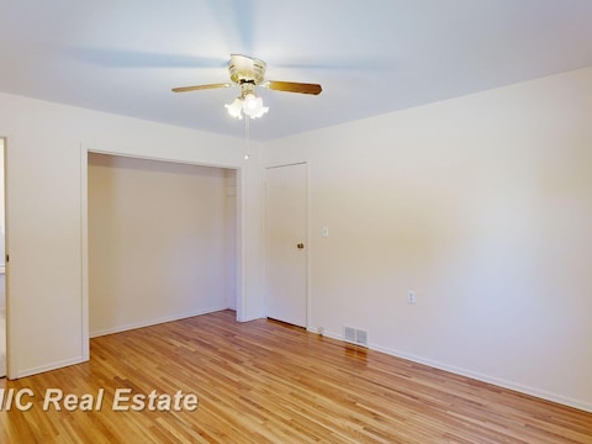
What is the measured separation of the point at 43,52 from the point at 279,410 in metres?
2.76

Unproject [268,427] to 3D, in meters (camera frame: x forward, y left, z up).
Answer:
(2.32, 0.18, -1.32)

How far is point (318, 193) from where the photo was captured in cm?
416

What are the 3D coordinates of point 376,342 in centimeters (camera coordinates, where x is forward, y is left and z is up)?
(365, -82, -121)

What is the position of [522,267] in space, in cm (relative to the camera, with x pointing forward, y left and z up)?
(274, -173, -34)

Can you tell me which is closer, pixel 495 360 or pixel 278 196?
pixel 495 360

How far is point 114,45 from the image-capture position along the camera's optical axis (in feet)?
6.94

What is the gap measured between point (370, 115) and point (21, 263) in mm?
3404

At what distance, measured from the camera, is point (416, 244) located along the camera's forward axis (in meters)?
3.34

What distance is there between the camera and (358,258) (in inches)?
149

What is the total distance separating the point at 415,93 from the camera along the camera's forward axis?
2.96 meters

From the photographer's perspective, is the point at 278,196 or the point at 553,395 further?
the point at 278,196

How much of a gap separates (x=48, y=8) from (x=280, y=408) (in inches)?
106

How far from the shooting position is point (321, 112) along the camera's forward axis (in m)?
3.51

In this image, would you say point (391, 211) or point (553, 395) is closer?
point (553, 395)

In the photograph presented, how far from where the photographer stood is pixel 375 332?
366 centimetres

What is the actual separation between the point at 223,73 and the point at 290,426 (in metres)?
2.41

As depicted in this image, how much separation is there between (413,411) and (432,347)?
882 mm

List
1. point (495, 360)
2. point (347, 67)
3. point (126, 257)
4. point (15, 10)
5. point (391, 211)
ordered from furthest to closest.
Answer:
point (126, 257), point (391, 211), point (495, 360), point (347, 67), point (15, 10)

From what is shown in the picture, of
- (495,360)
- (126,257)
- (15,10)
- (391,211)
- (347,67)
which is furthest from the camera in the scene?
(126,257)

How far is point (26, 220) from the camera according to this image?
3.07m

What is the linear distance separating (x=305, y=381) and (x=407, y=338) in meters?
1.10

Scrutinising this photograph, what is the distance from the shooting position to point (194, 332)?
4236 millimetres
